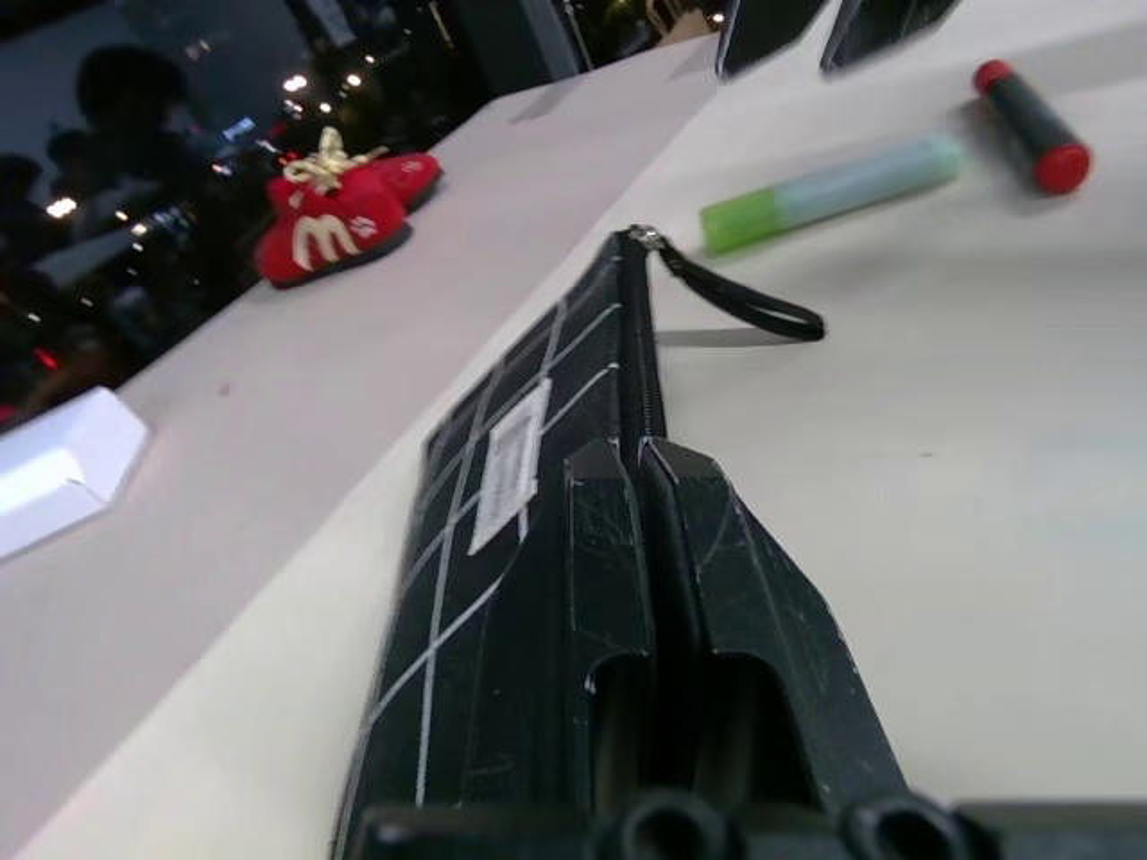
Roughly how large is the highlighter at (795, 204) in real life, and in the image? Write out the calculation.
Actual size ~ 11.0 cm
Edge pixels: (704, 234), (961, 151)
Size in the image = sqrt((961 - 704)**2 + (234 - 151)**2) = 270 px
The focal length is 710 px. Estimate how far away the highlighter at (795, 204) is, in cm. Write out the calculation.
Depth = focal length * actual size / size in the image = 710 * 11.0 / 270 = 28.9 cm
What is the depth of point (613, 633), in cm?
6.0
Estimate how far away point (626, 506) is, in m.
0.07
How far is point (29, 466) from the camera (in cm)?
38.7
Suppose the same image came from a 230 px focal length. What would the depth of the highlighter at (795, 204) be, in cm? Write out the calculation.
Depth = focal length * actual size / size in the image = 230 * 11.0 / 270 = 9.4 cm
